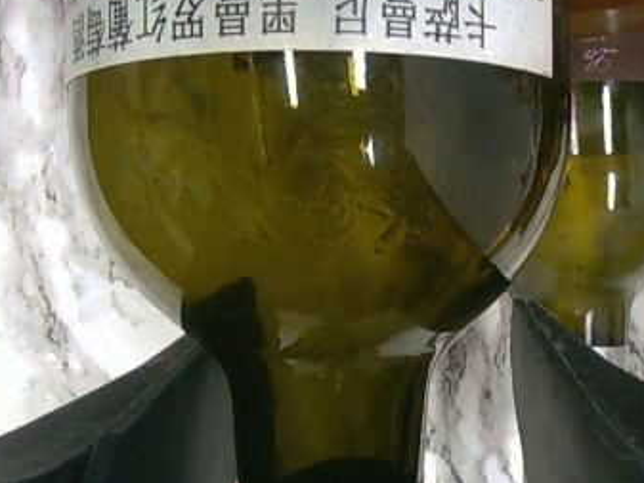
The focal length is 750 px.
Determine the additional camera distance of pixel (x=364, y=409) over pixel (x=300, y=37).
Approximately 21 millimeters
Depth of pixel (x=386, y=296) from the viewer?
Approximately 96 millimeters
As seen in the photo, which lies farther from the camera: pixel (x=407, y=260) or pixel (x=629, y=251)?
Pixel (x=629, y=251)
depth from camera for pixel (x=224, y=440)
Approximately 125 millimeters
Give me the depth of pixel (x=274, y=140).
Approximately 88 millimeters
